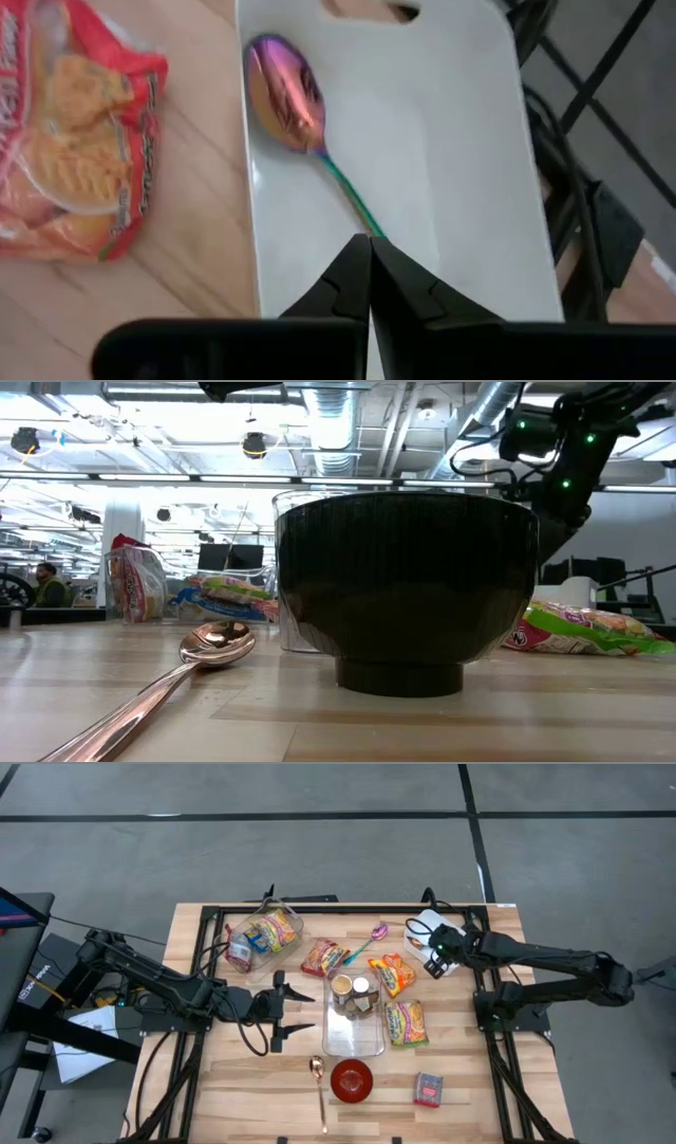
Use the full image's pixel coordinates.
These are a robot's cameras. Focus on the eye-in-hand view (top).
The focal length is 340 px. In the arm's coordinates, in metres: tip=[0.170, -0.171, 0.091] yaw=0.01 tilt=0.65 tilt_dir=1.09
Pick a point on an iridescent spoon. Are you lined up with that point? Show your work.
Iridescent spoon: at (285, 90)
Going straight down, the gripper lands at: (297, 255)
Error right in the image ≈ -0.017 m
Error up in the image ≈ 0.086 m
Image right, in the arm's axes = (cos(yaw), sin(yaw)) = (cos(0.01), sin(0.01)) = (1.000, 0.010)
Image up, in the arm's axes = (-sin(yaw), cos(yaw)) = (-0.010, 1.000)
Move = error right × image right + error up × image up = -0.017 × (1.000, 0.010) + 0.086 × (-0.010, 1.000) = (-0.018, 0.086) m
Target = tip + move = (0.170, -0.171) + (-0.018, 0.086) = (0.152, -0.085) m
Length of the move = √((-0.018)² + 0.086²) = 0.088 m
Lined up (within 0.02 m)? 0.088 ≥ 0.02, so no
